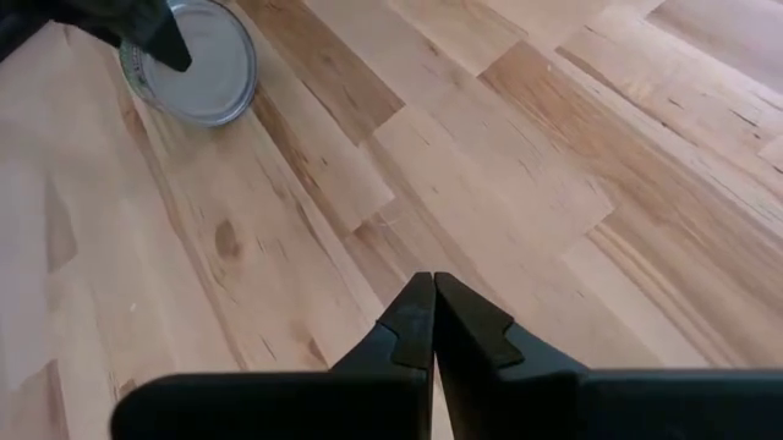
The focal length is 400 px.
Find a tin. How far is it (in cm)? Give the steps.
Location: (202, 93)
Opposite edges: (153, 104), (240, 24)
Size in the image = sqrt((240 - 153)^2 + (104 - 24)^2) = 118 px
Physical size: about 8.2 cm
Depth = focal length * physical size / size in the image = 400 * 8.2 / 118 = 27.8 cm
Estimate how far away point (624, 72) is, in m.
0.22
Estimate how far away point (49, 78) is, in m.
0.43
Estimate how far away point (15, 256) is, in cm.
33.8
